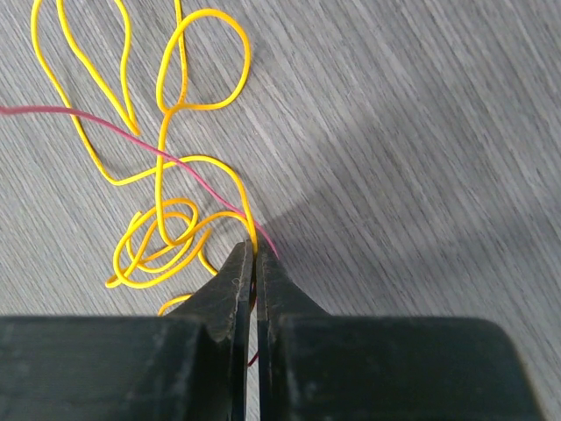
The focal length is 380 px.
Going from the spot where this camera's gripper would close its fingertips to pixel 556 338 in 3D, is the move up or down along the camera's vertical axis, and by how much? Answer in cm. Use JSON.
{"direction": "down", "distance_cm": 2.6}

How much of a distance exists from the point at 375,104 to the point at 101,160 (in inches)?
4.60

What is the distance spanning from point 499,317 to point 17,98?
21.9 cm

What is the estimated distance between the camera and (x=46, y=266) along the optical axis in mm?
183

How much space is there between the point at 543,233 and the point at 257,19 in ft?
0.397

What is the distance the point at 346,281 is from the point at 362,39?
8.6cm

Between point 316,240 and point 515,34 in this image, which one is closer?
point 515,34

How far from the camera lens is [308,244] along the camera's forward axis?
148 millimetres

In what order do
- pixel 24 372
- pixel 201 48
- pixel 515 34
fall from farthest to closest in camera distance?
pixel 201 48 → pixel 515 34 → pixel 24 372

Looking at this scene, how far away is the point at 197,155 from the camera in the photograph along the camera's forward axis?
0.150 metres

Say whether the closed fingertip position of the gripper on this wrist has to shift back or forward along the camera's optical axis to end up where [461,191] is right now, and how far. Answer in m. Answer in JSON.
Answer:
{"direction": "back", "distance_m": 0.019}

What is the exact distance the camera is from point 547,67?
0.385ft

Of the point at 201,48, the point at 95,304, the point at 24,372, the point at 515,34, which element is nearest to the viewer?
the point at 24,372

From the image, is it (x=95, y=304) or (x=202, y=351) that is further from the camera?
(x=95, y=304)

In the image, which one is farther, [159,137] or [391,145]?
[159,137]

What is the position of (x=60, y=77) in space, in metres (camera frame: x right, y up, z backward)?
(-0.096, 0.058, -0.160)

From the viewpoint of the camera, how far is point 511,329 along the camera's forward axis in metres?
0.136

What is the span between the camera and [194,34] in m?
0.141

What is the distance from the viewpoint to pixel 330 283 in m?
0.149

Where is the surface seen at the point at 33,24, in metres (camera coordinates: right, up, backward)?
(-0.102, 0.077, -0.151)

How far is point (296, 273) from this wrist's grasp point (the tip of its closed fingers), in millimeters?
19

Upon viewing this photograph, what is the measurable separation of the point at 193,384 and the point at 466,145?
119 millimetres

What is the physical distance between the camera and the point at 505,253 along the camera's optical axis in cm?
13.1

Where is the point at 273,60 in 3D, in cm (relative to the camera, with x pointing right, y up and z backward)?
(-0.3, 5.4, -13.6)

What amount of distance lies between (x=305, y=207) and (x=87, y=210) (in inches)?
4.02

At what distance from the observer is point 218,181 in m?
0.151

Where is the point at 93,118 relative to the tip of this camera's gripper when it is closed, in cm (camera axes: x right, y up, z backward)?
(-6.8, 5.6, -0.6)
